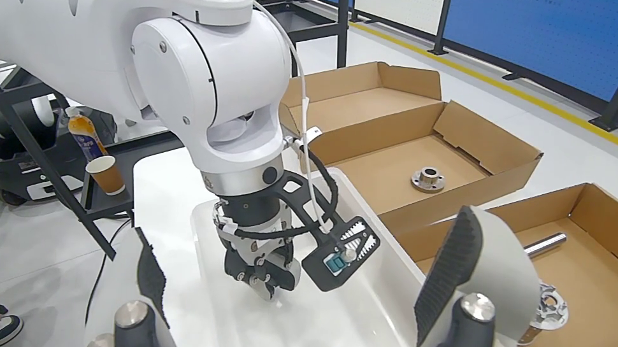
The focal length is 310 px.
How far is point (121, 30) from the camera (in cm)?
20.1
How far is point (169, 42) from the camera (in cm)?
18.2
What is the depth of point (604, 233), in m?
0.388
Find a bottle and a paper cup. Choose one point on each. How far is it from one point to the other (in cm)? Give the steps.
Bottle: at (80, 125), depth ~ 85.3 cm
Paper cup: at (103, 169), depth ~ 82.9 cm
Gap in the image plane ~ 15.5 cm
Depth gap = 85.3 - 82.9 = 2.4 cm
Distance = sqrt(gap in the image plane**2 + depth gap**2) = sqrt(15.5**2 + 2.4**2) = 15.7 cm
